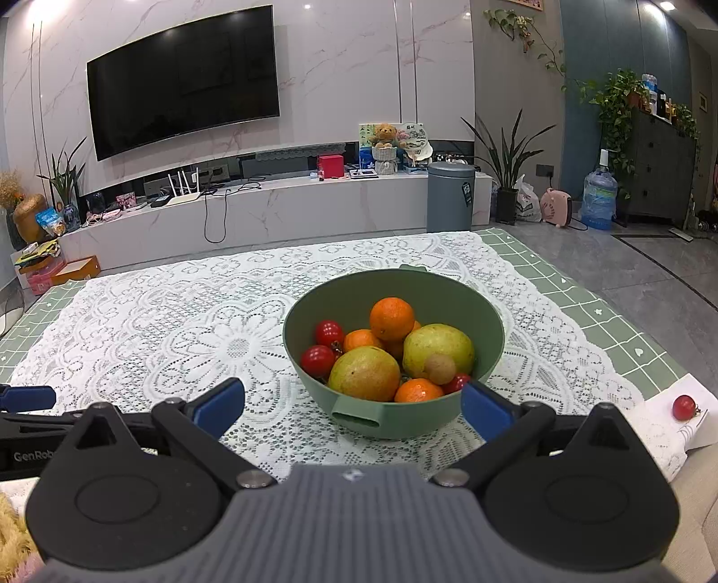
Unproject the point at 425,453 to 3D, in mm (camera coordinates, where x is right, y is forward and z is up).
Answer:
(62, 264, -130)

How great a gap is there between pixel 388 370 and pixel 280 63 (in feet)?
6.37

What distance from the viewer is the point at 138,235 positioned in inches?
66.35

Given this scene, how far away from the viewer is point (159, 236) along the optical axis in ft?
5.62

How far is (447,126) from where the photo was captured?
1.85 m

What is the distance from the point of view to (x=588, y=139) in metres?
1.90

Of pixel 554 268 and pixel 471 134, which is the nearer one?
pixel 554 268

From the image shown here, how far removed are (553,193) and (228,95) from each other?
2091 millimetres

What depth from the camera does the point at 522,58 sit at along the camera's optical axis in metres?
1.60

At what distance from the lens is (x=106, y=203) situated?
1.82m

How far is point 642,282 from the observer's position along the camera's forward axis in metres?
1.27

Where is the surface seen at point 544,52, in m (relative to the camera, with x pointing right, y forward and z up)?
(1.324, 1.565, 1.733)

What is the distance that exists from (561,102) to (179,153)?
2605mm

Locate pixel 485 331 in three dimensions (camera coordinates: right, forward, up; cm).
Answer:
(12.6, 30.5, -2.8)

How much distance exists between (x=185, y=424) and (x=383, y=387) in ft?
0.72

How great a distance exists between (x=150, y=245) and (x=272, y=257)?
1531 mm

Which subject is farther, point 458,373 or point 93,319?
point 93,319

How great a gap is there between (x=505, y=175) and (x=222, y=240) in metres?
1.76

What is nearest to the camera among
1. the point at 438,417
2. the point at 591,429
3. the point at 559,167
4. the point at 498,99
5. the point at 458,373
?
the point at 591,429

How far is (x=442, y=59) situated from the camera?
5.312 ft

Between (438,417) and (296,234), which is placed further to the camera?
(296,234)

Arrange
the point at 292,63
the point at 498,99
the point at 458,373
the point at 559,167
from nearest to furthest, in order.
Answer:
the point at 458,373
the point at 292,63
the point at 498,99
the point at 559,167

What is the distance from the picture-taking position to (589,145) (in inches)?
75.79
